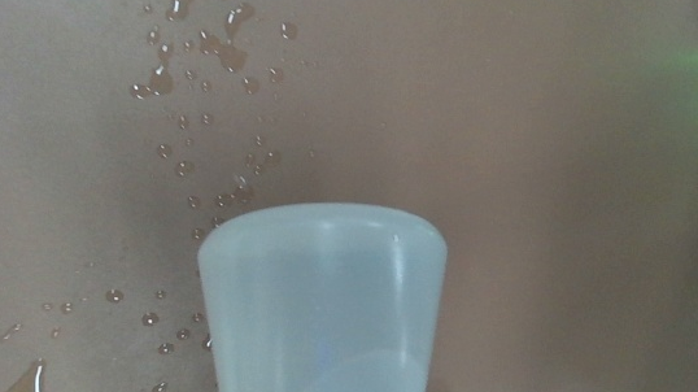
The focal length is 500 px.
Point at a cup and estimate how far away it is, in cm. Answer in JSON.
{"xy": [323, 292], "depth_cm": 11.2}
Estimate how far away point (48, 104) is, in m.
0.30
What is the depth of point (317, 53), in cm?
35.4
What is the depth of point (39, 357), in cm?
35.3
